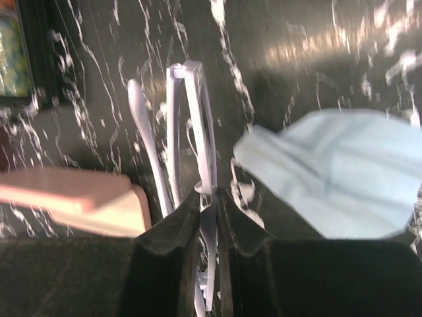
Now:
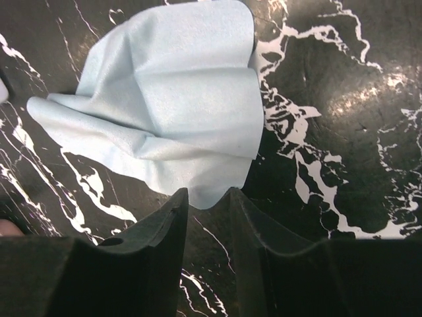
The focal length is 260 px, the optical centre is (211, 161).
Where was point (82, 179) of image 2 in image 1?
[236, 184]
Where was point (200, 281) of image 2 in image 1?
hidden
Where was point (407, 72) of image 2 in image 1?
out of view
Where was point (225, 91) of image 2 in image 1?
[391, 177]
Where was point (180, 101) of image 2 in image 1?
[356, 170]
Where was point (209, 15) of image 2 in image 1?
[407, 132]
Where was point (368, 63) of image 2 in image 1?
out of view
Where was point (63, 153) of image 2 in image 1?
[232, 161]
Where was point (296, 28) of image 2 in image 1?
out of view
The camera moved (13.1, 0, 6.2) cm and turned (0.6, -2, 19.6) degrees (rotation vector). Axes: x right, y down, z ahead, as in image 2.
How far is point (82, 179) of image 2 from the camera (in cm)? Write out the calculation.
In image 1: (236, 184)
Lens distortion: small
Corrected for the turn = (236, 184) rotated by (-0.6, 2, -19.6) degrees = (252, 175)
Disparity in x = 252 − 82 = 170 px
Pixels from centre = 252 − 211 = 41 px
Depth = (focal length × move right − pixels from centre × move ahead) / disparity = (260 × 13.1 − 41 × 6.2) / 170 = (3406 − 254.2) / 170 = 3151.8 / 170 = 18.5 cm
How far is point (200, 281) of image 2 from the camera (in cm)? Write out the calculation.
In image 1: hidden, so can't triangulate
Estimated depth ≈ 19.4 cm
